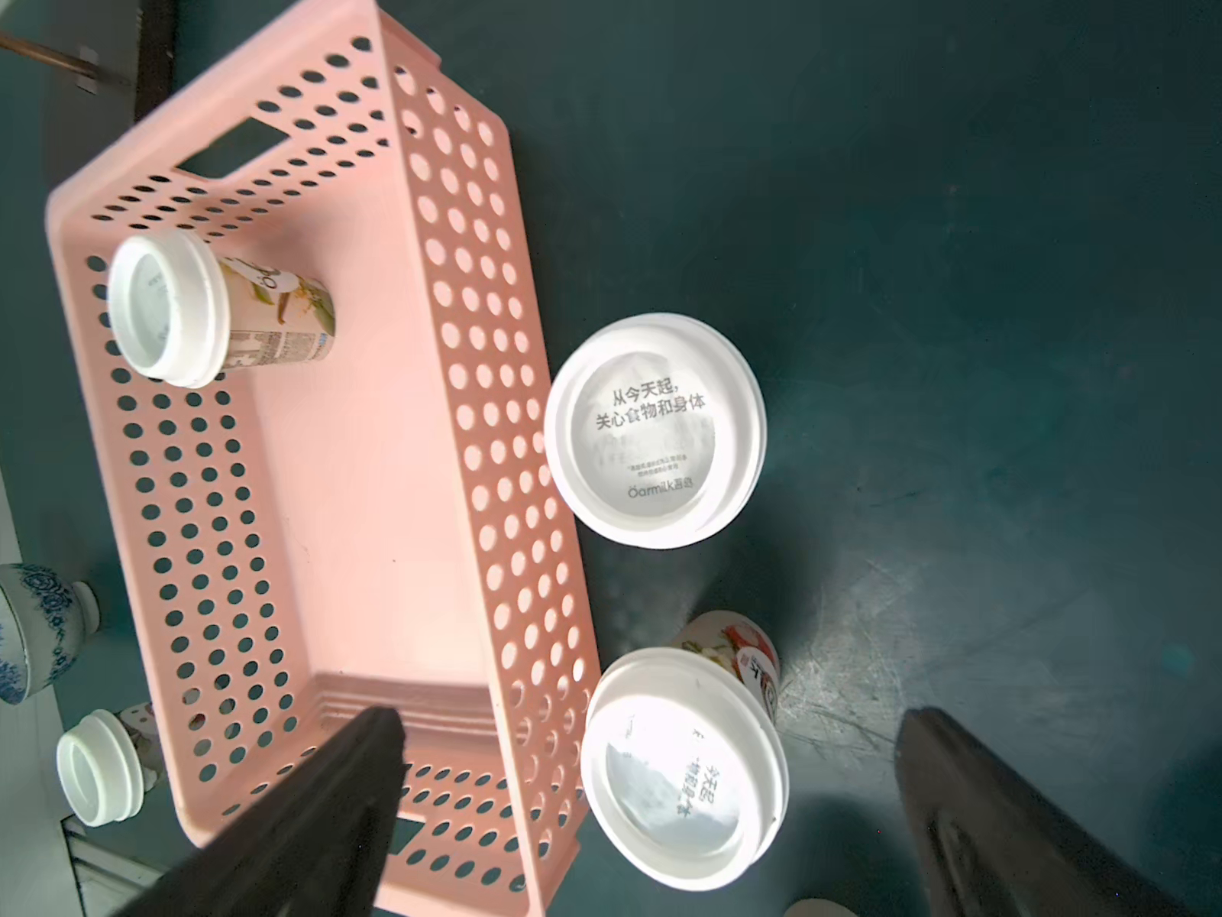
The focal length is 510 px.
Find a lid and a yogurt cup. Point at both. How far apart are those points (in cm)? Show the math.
Lid: pixel (98, 766), depth ≈ 34.1 cm
Yogurt cup: pixel (209, 313), depth ≈ 24.8 cm
Gap in the image plane ≈ 29.8 cm
Depth gap = 34.1 - 24.8 = 9.3 cm
Straight-line distance = sqrt(gap in the image plane^2 + depth gap^2) = sqrt(29.8^2 + 9.3^2) = 31.2 cm
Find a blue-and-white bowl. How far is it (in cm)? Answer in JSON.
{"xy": [31, 613], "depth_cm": 43.3}
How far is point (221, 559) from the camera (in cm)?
31.9
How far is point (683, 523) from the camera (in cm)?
16.2
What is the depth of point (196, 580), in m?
0.327
